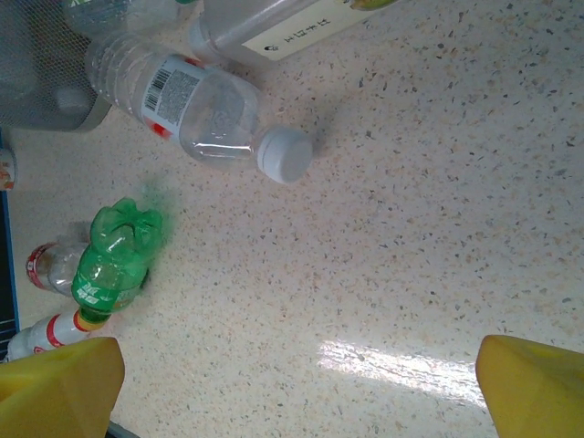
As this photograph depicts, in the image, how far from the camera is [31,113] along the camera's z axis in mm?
340

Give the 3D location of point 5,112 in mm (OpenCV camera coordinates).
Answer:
(-265, -101, 325)

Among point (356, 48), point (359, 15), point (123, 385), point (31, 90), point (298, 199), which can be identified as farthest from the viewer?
point (123, 385)

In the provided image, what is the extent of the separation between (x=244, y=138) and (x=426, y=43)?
0.381ft

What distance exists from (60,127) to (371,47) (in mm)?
355

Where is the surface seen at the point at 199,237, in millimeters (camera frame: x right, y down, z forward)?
(-84, 13, 319)

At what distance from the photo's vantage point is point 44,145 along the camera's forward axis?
0.524 m

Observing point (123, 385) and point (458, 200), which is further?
point (123, 385)

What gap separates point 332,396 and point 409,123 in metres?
0.184

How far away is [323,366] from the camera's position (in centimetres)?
24.7

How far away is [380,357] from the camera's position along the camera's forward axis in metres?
0.221

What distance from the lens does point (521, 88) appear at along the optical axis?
16.8 cm

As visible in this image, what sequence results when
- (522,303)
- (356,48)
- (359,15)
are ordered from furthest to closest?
(356,48)
(359,15)
(522,303)

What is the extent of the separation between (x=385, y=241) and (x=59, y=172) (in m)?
0.480

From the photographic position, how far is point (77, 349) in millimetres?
81

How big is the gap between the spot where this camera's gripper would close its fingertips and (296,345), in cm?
17.6

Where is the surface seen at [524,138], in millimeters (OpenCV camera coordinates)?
(110, -40, 168)

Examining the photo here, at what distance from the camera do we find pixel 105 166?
414mm

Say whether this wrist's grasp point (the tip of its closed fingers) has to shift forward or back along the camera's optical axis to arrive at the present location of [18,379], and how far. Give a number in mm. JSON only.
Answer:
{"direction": "back", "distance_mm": 24}

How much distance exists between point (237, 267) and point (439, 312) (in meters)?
0.158

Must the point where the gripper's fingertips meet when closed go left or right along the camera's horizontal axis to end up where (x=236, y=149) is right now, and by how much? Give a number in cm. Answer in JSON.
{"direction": "left", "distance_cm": 3.6}

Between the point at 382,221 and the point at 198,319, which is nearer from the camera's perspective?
the point at 382,221

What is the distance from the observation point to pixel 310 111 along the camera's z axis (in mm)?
240

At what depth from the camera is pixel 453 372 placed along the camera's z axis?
19.5 centimetres

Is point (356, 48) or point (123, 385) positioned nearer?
point (356, 48)

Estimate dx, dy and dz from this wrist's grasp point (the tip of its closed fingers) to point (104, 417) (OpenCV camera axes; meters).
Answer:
(-0.047, 0.013, -0.007)

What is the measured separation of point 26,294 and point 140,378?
0.371 meters
